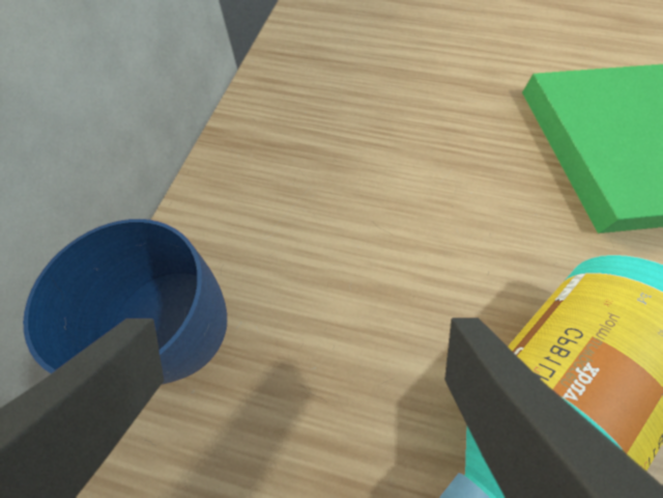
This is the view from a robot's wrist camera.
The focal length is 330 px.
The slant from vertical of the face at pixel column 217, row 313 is 4 deg.
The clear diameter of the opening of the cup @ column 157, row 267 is 0.071 meters.
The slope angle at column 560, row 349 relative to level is 43 deg.
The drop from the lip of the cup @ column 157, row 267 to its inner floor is 0.054 meters.
